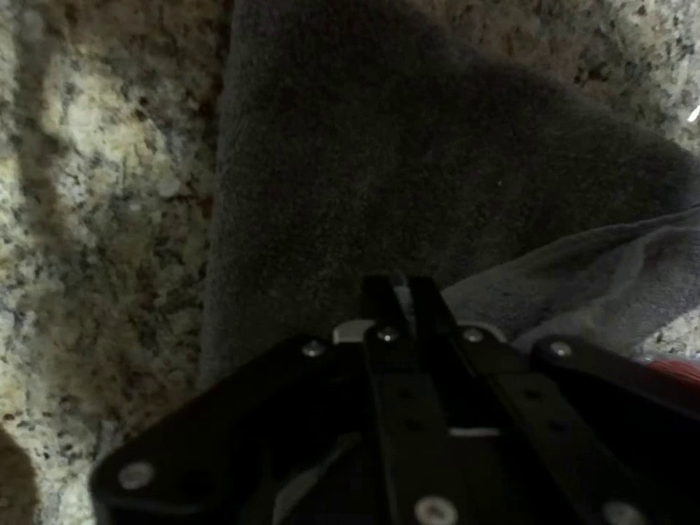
Give the depth of the dark grey cloth at x=347, y=168 relative to the camera.
(A) 0.24 m
(B) 0.17 m
(C) 0.34 m
(D) 0.49 m
Answer:
(A) 0.24 m
If you measured straight from the spot at x=521, y=240 to the dark grey cloth at x=347, y=168 with a ruler, what would you get?
(A) 0.01 m
(B) 0.05 m
(C) 0.02 m
(D) 0.10 m
Answer:
(D) 0.10 m
How far back from the lens is the spot at x=501, y=499?
(A) 0.16 m
(B) 0.04 m
(C) 0.08 m
Answer:
(C) 0.08 m
please estimate depth for the spot at x=313, y=354
(A) 0.28 m
(B) 0.08 m
(C) 0.18 m
(D) 0.12 m
Answer:
(D) 0.12 m
